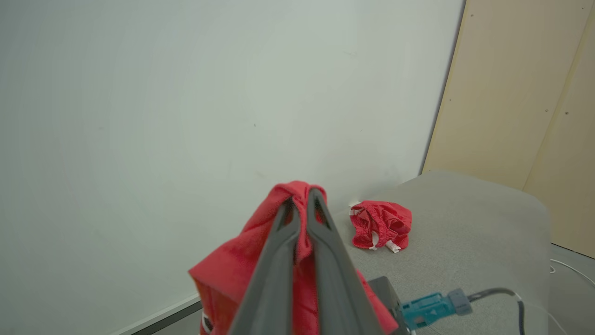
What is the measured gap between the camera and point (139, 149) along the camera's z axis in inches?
19.73

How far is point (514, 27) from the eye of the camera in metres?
1.062

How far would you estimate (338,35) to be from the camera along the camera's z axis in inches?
30.42

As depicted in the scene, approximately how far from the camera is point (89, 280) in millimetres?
508

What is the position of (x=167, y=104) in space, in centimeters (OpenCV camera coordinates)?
(-30.0, -16.8, 51.1)

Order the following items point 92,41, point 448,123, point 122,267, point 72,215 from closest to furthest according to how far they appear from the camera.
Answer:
point 92,41, point 72,215, point 122,267, point 448,123

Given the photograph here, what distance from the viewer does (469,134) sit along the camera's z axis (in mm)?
1300

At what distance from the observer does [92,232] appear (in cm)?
48.6

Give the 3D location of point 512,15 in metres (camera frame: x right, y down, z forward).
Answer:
(1.080, -0.821, 1.058)

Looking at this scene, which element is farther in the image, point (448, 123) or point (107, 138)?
point (448, 123)

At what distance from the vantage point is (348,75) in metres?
0.865

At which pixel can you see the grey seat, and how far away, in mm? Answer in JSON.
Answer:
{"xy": [465, 218], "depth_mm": 673}

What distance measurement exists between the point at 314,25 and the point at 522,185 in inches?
54.28

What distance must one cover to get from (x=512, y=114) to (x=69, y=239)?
6.046 feet

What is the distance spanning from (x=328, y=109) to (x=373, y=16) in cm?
40.3

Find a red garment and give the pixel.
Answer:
(223, 274)

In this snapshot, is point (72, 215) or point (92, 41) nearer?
point (92, 41)

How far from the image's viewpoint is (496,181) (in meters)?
1.265

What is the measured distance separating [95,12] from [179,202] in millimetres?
430
